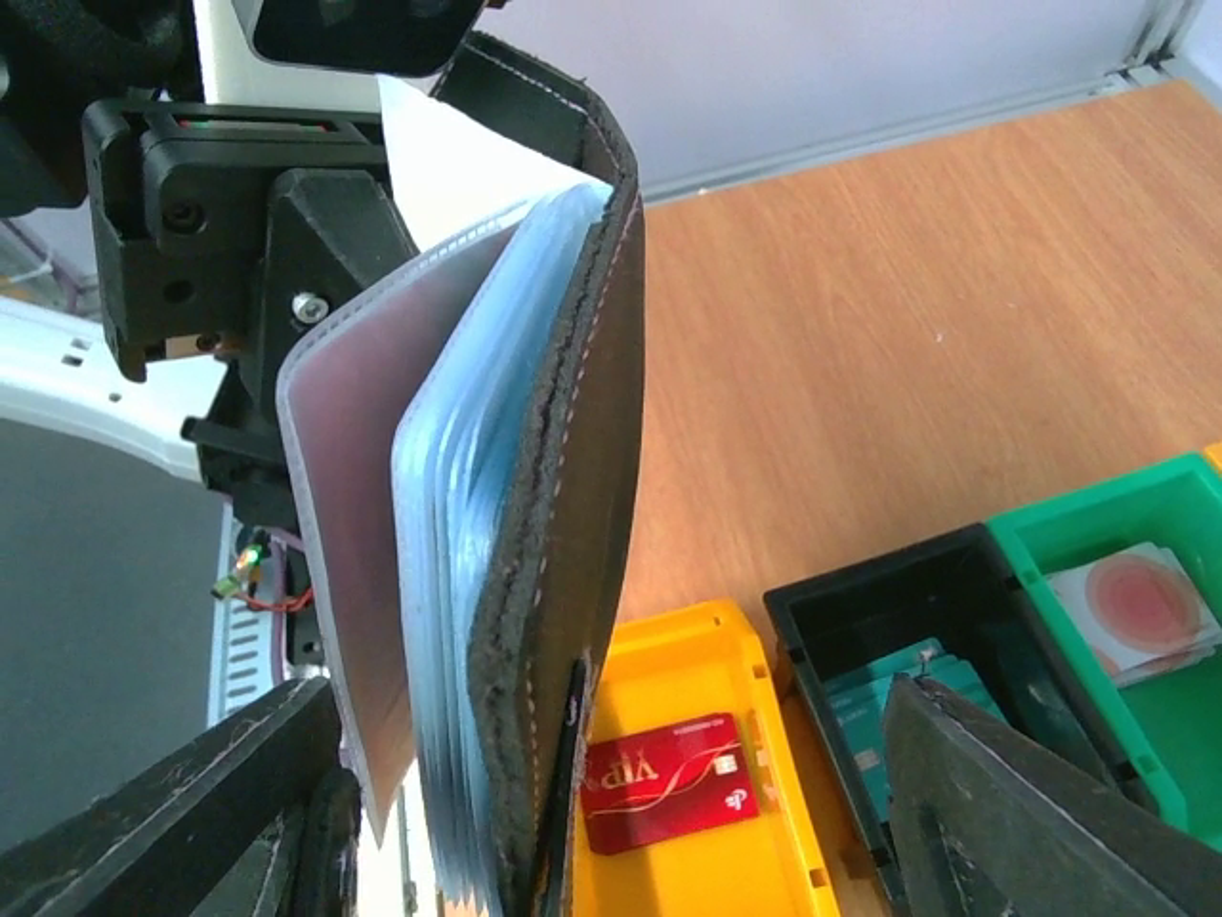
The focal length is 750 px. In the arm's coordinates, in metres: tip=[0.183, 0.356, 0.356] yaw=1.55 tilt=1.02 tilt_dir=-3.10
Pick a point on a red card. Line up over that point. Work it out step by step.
Red card: pixel (669, 782)
Going straight down, the gripper lands at: (610, 719)
Error right in the image ≈ -0.002 m
Error up in the image ≈ 0.044 m, after correcting for the viewing angle (in raw pixels, the point is below the landing spot)
Image right, in the arm's axes = (cos(yaw), sin(yaw)) = (cos(1.55), sin(1.55)) = (0.021, 1.000)
Image up, in the arm's axes = (-sin(yaw), cos(yaw)) = (-1.000, 0.021)
Move = error right · image right + error up · image up = -0.002 · (0.021, 1.000) + 0.044 · (-1.000, 0.021) = (-0.044, -0.001) m
New position = tip + move = (0.183, 0.356) + (-0.044, -0.001) = (0.139, 0.355) m
Length of the move = √((-0.044)² + (-0.001)²) = 0.044 m
Lined up before moving (within 0.02 m)? 0.044 ≥ 0.02, so no
